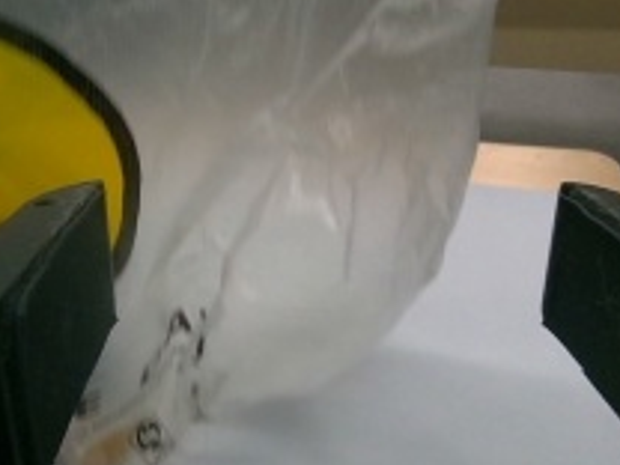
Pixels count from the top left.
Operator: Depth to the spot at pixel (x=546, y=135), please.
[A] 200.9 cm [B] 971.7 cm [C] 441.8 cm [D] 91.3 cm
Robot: [A] 200.9 cm
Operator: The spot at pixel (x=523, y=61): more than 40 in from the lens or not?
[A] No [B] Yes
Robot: [B] Yes
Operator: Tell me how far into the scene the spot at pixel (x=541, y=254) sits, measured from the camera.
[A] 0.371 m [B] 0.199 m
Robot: [A] 0.371 m
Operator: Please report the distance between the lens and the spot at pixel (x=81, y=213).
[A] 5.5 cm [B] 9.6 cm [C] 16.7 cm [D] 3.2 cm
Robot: [B] 9.6 cm
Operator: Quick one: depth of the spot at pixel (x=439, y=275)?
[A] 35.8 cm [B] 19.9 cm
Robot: [A] 35.8 cm
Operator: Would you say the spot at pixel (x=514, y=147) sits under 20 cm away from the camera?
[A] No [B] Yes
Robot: [A] No
